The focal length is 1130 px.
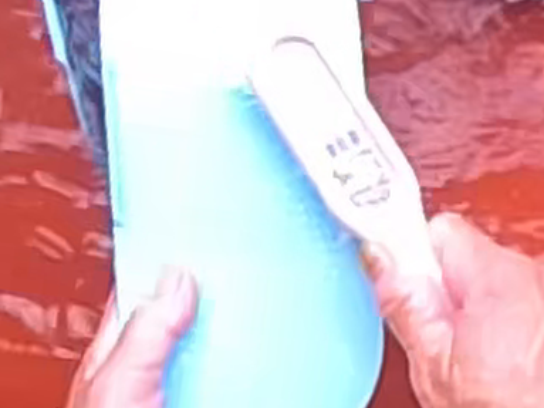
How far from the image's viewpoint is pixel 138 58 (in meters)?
0.44

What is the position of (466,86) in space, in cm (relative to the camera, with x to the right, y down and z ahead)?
(8.4, -5.1, 48.0)

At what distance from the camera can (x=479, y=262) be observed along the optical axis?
402 millimetres

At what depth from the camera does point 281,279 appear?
0.45 meters

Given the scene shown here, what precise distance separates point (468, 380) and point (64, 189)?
0.20m

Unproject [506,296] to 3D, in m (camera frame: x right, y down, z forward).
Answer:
(0.080, 0.032, 0.383)

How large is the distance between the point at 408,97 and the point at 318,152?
7.2 centimetres

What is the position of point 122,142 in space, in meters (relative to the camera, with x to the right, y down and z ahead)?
(-0.056, -0.024, 0.442)

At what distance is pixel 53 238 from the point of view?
1.604 feet

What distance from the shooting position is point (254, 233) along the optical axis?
0.45 m

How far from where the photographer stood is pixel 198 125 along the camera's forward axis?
1.452 feet

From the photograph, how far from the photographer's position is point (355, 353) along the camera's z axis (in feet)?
1.47

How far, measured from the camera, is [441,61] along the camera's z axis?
0.48m

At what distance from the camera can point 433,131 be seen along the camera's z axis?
0.48 meters

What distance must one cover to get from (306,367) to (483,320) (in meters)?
0.09
